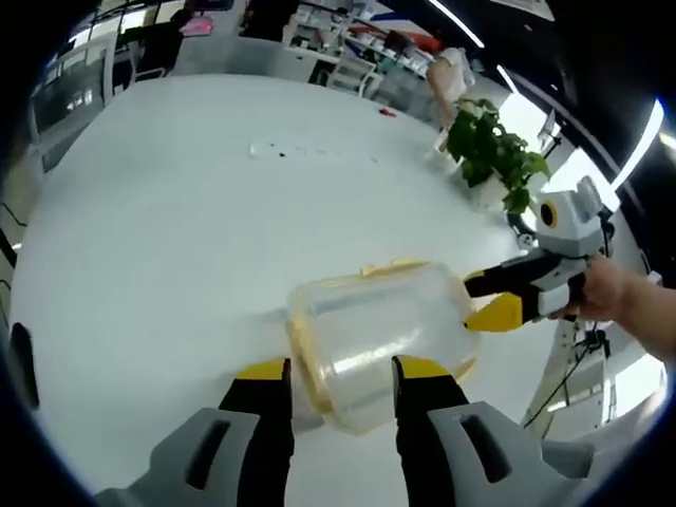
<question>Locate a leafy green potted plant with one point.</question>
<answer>(488, 158)</answer>
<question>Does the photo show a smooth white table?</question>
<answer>Yes.</answer>
